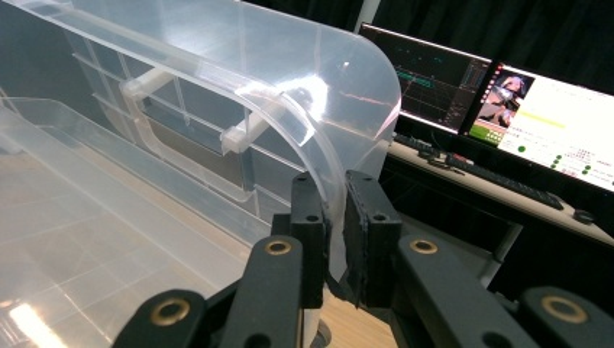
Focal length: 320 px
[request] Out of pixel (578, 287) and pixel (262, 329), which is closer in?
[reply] pixel (262, 329)
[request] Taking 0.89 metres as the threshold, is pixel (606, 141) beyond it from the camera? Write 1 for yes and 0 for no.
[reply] 1
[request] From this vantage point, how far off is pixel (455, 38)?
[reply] approx. 1.60 metres
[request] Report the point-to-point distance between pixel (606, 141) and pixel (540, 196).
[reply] approx. 0.35 metres
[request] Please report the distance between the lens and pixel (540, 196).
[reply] approx. 1.20 metres
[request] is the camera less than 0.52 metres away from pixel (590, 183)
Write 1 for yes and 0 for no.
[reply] 0
